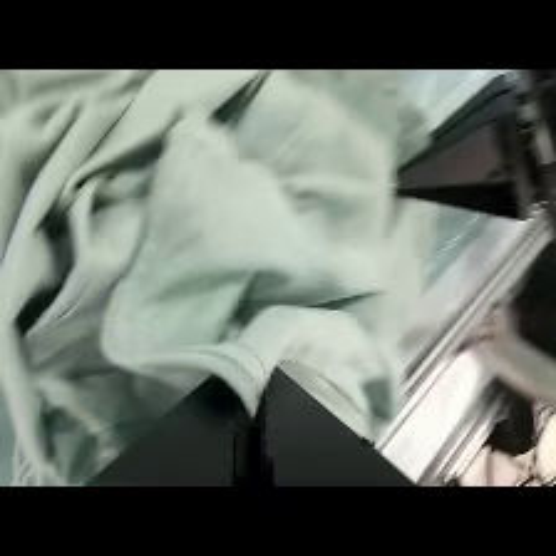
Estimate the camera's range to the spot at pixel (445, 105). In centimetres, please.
40.6cm

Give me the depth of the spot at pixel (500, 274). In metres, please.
0.529m

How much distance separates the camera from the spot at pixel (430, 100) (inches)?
15.4in

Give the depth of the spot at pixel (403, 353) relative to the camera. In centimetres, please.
45.5cm

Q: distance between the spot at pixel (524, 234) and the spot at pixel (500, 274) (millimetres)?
48mm

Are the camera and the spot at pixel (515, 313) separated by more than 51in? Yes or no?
no

